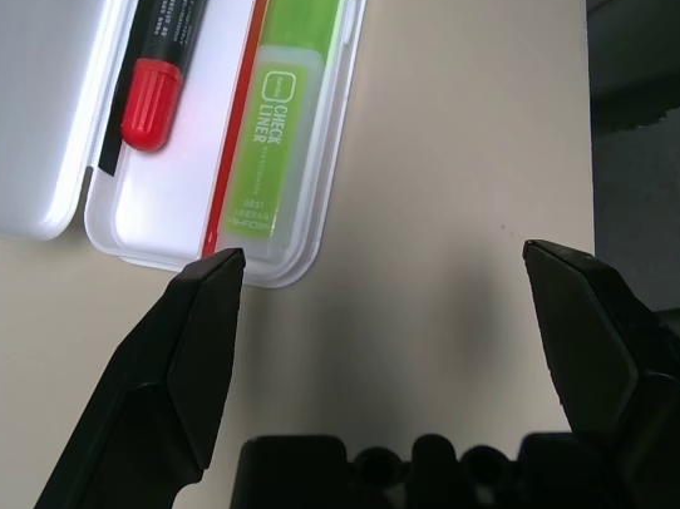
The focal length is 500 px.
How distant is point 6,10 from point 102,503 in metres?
0.15

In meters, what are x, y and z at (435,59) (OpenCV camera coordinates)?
(0.036, -0.074, 0.185)

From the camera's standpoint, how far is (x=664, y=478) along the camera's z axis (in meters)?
0.07

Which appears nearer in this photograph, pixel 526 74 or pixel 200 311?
pixel 200 311

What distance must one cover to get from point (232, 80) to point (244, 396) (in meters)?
0.12

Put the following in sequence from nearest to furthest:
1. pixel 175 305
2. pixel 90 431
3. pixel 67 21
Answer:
pixel 90 431 → pixel 175 305 → pixel 67 21

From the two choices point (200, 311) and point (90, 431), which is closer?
point (90, 431)

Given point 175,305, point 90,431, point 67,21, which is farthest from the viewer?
point 67,21

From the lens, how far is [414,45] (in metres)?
0.19

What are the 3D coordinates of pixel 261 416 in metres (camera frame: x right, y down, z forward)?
(-0.027, 0.056, 0.174)

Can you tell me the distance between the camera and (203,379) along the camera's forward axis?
0.10 meters

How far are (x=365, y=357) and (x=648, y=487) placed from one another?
0.345 ft

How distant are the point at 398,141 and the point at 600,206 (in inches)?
32.31

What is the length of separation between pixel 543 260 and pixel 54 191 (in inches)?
6.09

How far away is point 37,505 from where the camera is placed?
0.208 ft

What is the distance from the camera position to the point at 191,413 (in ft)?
0.29

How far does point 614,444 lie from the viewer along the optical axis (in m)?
0.08

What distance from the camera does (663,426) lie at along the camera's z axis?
72 mm

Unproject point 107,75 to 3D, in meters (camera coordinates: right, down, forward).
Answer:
(-0.087, -0.067, 0.184)

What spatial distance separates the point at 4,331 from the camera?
0.19m

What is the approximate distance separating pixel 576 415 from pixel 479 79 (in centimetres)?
13.0

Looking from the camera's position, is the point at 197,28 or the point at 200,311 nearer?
the point at 200,311

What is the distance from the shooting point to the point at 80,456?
0.222 feet
